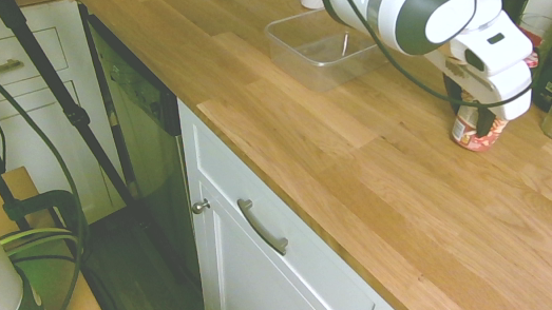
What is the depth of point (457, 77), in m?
0.591
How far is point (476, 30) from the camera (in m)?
0.491
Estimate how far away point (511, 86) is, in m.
0.490
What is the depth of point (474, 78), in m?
0.547
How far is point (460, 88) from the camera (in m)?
0.644
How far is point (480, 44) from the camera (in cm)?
48.9
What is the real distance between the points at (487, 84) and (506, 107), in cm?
4.0
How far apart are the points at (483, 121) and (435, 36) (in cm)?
23.1
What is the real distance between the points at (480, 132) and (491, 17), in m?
0.204
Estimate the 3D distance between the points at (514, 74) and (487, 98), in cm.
6.0
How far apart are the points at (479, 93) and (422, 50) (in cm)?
16.1
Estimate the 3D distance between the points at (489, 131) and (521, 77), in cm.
16.1
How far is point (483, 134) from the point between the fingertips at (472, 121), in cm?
3.5
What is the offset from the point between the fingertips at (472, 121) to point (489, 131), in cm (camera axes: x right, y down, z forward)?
1.5, 1.3, -2.9
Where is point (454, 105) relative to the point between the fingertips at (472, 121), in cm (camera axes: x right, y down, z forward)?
-2.6, -2.5, 0.8
